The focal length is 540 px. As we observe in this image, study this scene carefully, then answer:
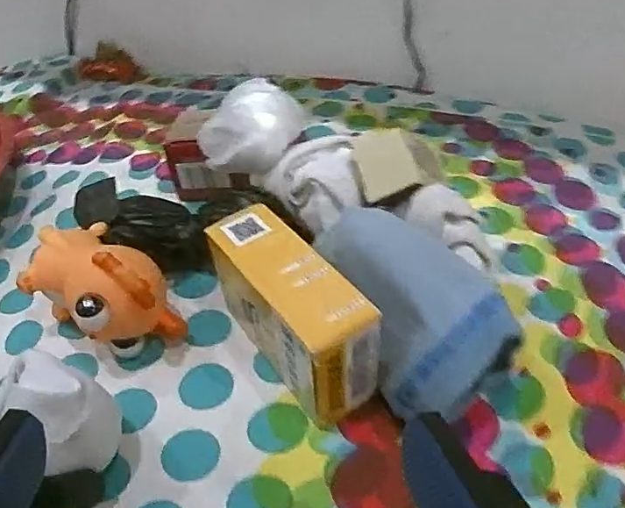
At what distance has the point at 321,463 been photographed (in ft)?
0.65

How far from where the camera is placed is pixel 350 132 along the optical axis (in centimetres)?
38.1

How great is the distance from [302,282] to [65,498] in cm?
11.9

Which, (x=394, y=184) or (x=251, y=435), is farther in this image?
(x=394, y=184)

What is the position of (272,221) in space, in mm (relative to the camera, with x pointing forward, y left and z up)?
(231, 17, 14)

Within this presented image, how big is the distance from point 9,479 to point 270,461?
0.13m

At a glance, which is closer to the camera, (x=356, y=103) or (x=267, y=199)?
(x=267, y=199)

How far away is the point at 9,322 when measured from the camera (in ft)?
0.88

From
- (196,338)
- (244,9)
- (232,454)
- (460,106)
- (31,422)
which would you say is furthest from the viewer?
(244,9)

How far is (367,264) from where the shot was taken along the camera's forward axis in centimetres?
20.7

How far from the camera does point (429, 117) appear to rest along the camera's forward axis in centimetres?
38.5

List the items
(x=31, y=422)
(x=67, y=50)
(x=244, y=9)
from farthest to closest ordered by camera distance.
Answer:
(x=67, y=50)
(x=244, y=9)
(x=31, y=422)

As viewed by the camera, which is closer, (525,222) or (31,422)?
(31,422)

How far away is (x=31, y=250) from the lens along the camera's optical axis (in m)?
0.31

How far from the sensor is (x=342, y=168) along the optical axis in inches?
10.49

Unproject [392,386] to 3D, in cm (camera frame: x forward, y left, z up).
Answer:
(20.0, -3.1, -5.0)

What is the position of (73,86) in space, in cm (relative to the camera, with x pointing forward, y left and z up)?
(51.1, 24.8, 18.1)

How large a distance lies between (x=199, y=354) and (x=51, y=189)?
0.21 metres

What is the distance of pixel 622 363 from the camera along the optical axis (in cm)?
21.6

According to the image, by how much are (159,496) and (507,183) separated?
26.2 centimetres

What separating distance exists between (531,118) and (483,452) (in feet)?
0.89

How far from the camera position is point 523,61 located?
0.36 metres

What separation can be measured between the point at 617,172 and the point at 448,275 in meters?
0.21
